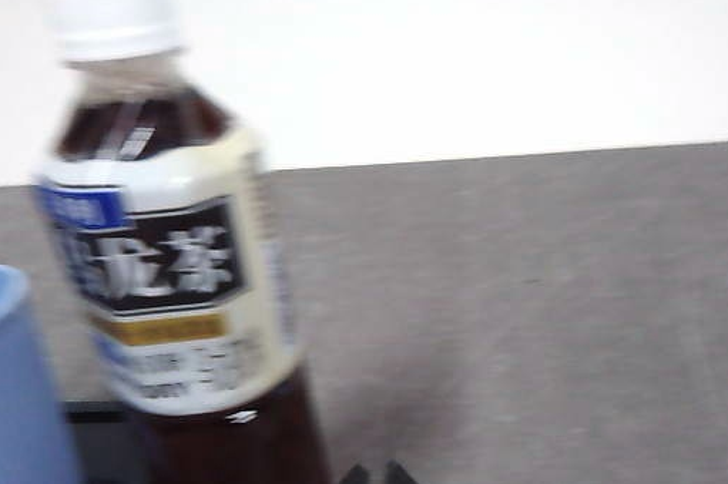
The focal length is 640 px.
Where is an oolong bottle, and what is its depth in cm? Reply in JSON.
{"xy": [183, 318], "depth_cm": 17.7}
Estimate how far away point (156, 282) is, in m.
0.171
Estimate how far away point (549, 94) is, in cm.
61.1
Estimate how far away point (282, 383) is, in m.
0.206
